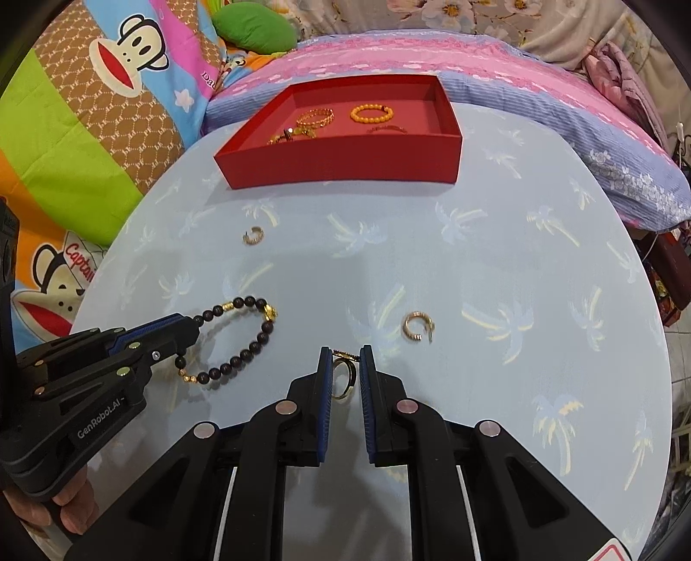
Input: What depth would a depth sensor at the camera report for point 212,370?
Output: Approximately 15.5cm.
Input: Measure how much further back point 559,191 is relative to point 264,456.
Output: Approximately 14.2cm.
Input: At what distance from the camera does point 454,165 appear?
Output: Approximately 20.0cm.
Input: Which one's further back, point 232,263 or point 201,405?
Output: Point 232,263.
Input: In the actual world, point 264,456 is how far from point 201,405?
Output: Approximately 12.7cm.
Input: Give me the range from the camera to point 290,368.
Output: Approximately 15.8cm.
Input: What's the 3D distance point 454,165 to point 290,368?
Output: Approximately 20.6cm.
